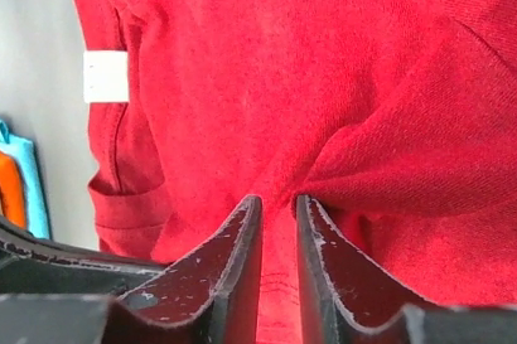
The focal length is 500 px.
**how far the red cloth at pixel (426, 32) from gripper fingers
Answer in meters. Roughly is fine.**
0.07 m

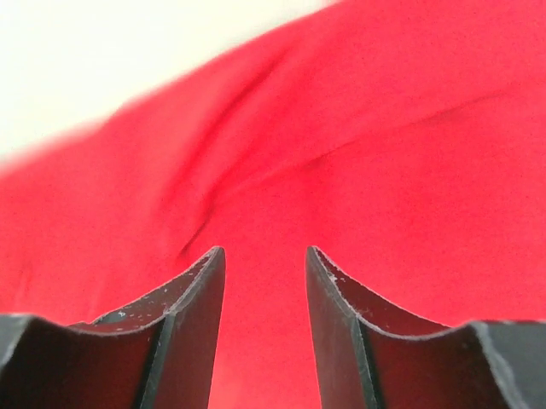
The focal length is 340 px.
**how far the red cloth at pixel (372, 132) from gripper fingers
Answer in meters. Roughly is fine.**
0.14 m

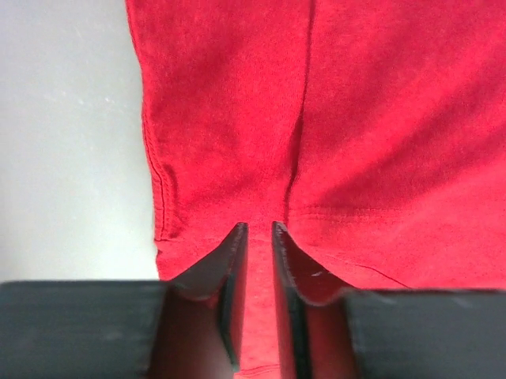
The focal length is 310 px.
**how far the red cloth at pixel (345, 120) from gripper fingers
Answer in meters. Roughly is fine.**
0.07 m

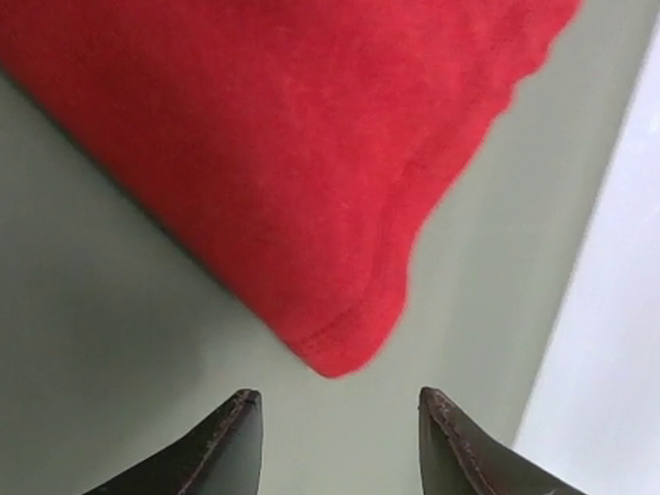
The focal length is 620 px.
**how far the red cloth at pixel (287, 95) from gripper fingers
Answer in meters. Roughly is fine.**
0.07 m

